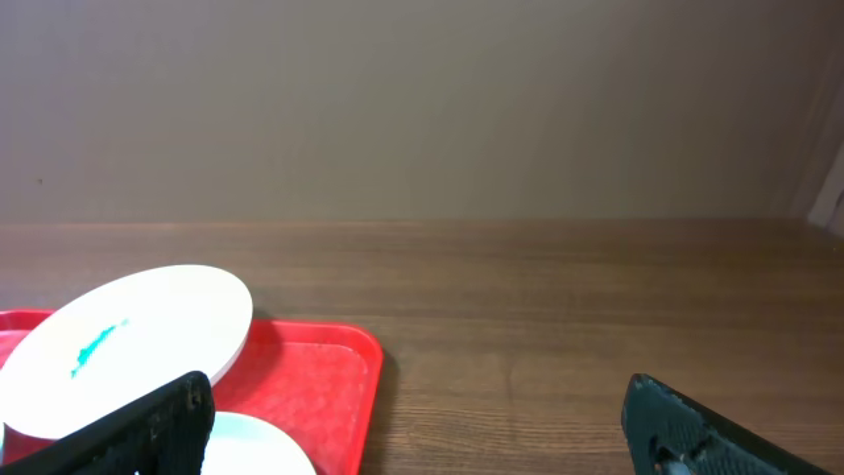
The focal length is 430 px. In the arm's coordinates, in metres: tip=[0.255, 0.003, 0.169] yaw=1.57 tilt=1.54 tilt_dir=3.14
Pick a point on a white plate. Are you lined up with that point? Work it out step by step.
White plate: at (133, 345)
Spot straight below the gripper: below the picture
Error right in the picture ≈ -0.257 m
Error up in the picture ≈ 0.226 m
Picture right, in the arm's axes = (cos(yaw), sin(yaw)) = (cos(1.57), sin(1.57)) = (0.001, 1.000)
Picture up, in the arm's axes = (-sin(yaw), cos(yaw)) = (-1.000, 0.001)
Move = error right · picture right + error up · picture up = -0.257 · (0.001, 1.000) + 0.226 · (-1.000, 0.001) = (-0.226, -0.257) m
Goal = tip + move = (0.255, 0.003) + (-0.226, -0.257) = (0.029, -0.254) m
Distance to move = √((-0.226)² + (-0.257)²) = 0.342 m
Lined up (within 0.02 m)? 0.342 ≥ 0.02, so no
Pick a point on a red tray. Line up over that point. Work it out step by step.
Red tray: at (331, 376)
Spot straight below the gripper: below the picture
Error right in the picture ≈ -0.073 m
Error up in the picture ≈ 0.190 m
Picture right, in the arm's axes = (cos(yaw), sin(yaw)) = (cos(1.57), sin(1.57)) = (0.001, 1.000)
Picture up, in the arm's axes = (-sin(yaw), cos(yaw)) = (-1.000, 0.001)
Move = error right · picture right + error up · picture up = -0.073 · (0.001, 1.000) + 0.190 · (-1.000, 0.001) = (-0.190, -0.073) m
Goal = tip + move = (0.255, 0.003) + (-0.190, -0.073) = (0.065, -0.070) m
Distance to move = √((-0.190)² + (-0.073)²) = 0.204 m
Lined up already (within 0.02 m)? 0.204 ≥ 0.02, so no
